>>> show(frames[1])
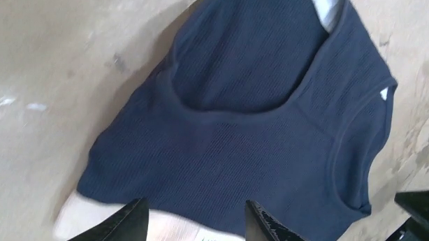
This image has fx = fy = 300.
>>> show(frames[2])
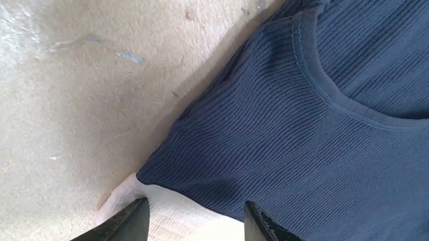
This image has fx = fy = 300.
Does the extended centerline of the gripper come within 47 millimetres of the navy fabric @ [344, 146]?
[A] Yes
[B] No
[B]
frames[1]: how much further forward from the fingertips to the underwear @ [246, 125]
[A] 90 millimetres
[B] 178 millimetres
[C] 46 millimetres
[A]
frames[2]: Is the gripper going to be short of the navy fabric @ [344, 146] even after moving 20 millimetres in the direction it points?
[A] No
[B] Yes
[B]
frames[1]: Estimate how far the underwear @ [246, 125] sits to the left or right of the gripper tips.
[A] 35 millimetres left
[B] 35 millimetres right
[B]
